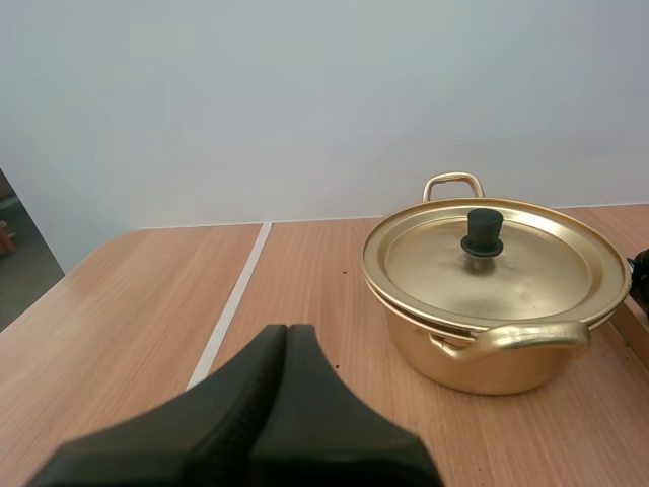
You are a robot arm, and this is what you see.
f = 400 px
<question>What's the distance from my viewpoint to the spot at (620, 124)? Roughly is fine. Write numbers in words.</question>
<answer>Forty-one centimetres.</answer>
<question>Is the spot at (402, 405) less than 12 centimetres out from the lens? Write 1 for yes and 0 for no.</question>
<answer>0</answer>
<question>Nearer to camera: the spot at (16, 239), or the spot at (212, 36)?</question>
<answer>The spot at (212, 36).</answer>
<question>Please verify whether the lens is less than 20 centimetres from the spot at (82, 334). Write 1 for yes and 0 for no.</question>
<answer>0</answer>
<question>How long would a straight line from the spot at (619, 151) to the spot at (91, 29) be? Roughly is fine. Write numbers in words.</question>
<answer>Fifty-eight centimetres.</answer>
